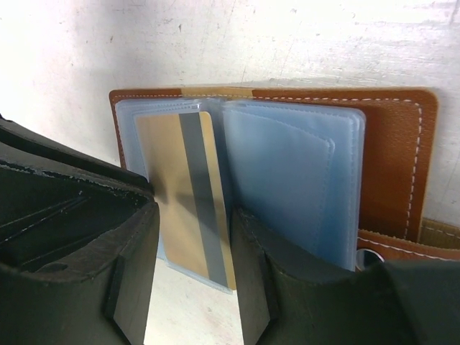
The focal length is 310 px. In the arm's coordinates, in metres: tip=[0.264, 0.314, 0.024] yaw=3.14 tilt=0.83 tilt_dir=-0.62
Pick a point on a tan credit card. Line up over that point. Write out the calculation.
Tan credit card: at (176, 134)
Going straight down, the gripper lands at: (198, 207)
Offset right in the picture ≈ -0.013 m
Offset up in the picture ≈ 0.034 m
Picture right, in the arm's axes = (cos(yaw), sin(yaw)) = (cos(3.14), sin(3.14)) = (-1.000, 0.002)
Picture up, in the arm's axes = (-sin(yaw), cos(yaw)) = (-0.002, -1.000)
Move = offset right × picture right + offset up × picture up = -0.013 × (-1.000, 0.002) + 0.034 × (-0.002, -1.000) = (0.013, -0.034) m
Goal = tip + move = (0.264, 0.314) + (0.013, -0.034) = (0.277, 0.280) m
Distance to move = √(0.013² + (-0.034)²) = 0.036 m
Lined up before the move (within 0.02 m)? 0.036 ≥ 0.02, so no
